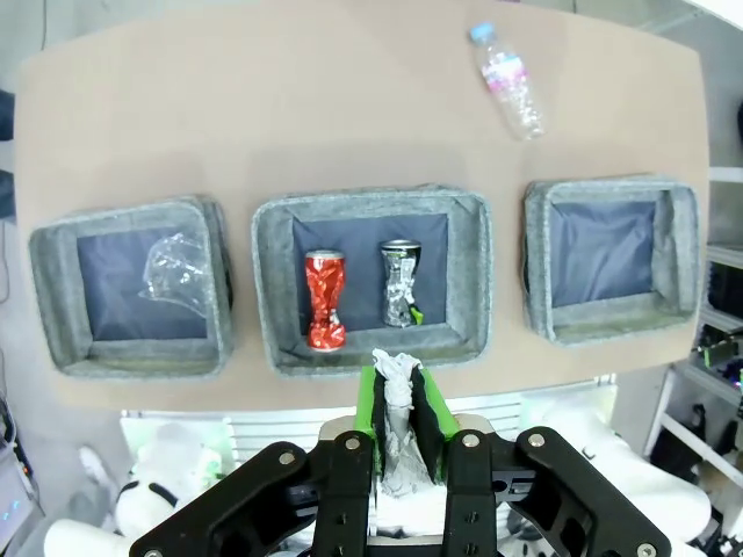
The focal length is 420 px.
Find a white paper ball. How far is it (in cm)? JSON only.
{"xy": [398, 429], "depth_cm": 13.7}
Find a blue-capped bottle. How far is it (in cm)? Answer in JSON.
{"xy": [510, 85], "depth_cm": 48.9}
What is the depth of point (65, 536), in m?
0.42
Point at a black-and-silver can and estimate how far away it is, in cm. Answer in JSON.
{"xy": [401, 284], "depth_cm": 53.2}
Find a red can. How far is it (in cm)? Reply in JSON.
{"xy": [324, 299], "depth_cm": 52.8}
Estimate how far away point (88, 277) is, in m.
0.53
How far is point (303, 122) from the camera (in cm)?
51.9
